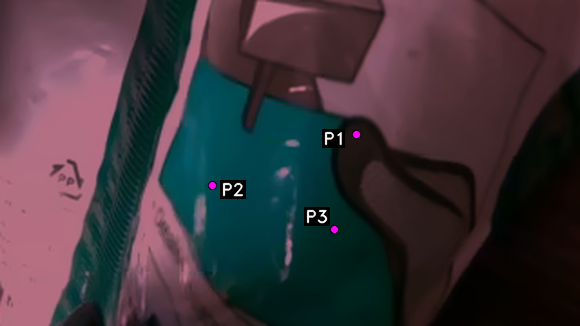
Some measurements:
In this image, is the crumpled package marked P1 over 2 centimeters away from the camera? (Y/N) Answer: Y
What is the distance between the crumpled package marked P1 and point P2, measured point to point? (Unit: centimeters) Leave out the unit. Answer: 1.7
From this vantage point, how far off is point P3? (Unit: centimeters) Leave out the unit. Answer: 6.3
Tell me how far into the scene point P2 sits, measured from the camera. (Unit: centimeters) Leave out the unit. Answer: 6.5
